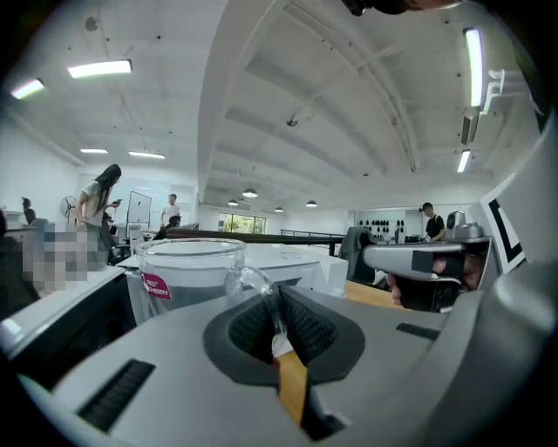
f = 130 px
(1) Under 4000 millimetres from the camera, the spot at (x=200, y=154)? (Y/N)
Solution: Y
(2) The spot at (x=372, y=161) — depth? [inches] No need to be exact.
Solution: About 167 inches from the camera.
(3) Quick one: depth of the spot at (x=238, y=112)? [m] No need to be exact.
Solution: It's roughly 2.85 metres from the lens.
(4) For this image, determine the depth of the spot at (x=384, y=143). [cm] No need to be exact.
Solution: Somewhere near 326 centimetres.
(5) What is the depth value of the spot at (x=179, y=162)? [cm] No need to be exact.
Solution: 484 centimetres or so.
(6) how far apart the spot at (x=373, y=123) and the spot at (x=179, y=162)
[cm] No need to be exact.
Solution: ~744 centimetres
